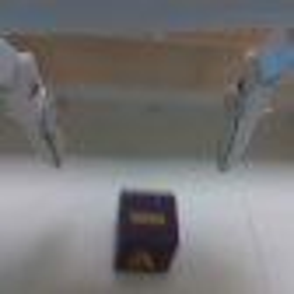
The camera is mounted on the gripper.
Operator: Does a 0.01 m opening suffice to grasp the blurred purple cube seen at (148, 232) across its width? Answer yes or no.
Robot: no
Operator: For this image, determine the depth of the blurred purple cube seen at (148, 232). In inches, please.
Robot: 8.2 in
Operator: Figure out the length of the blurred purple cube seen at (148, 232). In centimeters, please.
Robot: 4.8 cm
